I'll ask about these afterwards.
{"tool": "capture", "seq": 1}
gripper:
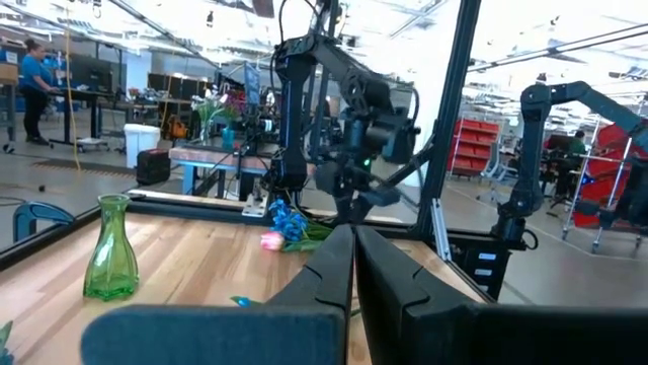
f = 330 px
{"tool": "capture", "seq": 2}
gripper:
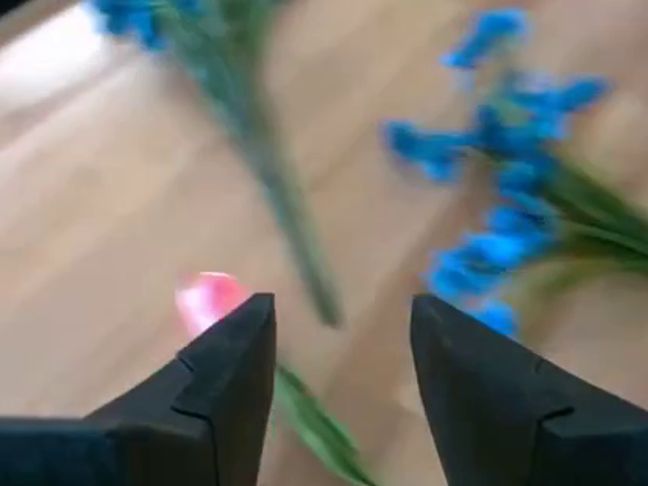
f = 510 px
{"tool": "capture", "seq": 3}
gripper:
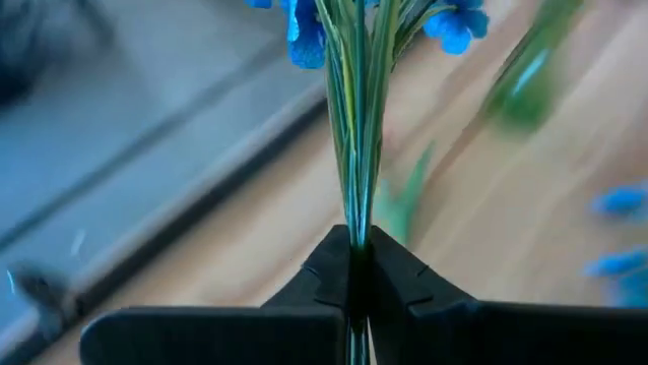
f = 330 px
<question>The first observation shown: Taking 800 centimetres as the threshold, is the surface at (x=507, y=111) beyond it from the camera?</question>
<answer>no</answer>
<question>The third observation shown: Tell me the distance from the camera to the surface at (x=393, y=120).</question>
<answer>37 centimetres</answer>
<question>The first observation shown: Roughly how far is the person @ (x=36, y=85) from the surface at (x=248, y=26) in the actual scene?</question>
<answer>284 centimetres</answer>
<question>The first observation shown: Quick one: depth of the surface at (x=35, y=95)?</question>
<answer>419 centimetres</answer>
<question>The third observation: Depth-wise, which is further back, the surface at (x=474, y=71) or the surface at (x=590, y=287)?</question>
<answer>the surface at (x=474, y=71)</answer>
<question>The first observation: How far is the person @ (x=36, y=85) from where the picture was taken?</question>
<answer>412 centimetres</answer>
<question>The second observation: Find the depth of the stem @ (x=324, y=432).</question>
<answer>25 centimetres</answer>
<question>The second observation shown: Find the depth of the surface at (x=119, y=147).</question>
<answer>31 centimetres</answer>
